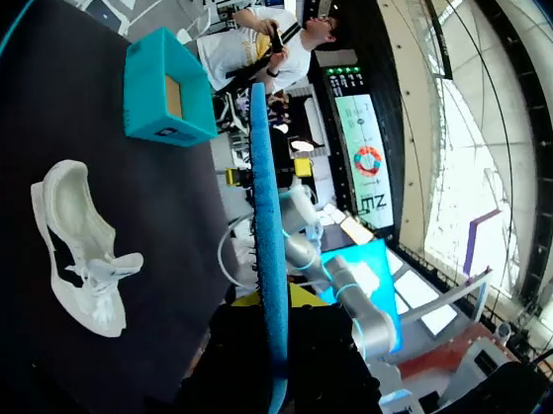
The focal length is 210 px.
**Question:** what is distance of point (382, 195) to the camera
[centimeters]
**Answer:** about 669 cm

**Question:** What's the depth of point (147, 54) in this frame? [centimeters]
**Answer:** about 35 cm

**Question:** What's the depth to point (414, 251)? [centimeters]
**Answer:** about 537 cm

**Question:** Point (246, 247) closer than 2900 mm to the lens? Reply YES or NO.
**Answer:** YES

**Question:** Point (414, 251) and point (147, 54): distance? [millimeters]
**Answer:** about 7052 mm

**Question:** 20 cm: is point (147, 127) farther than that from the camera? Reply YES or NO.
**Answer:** YES

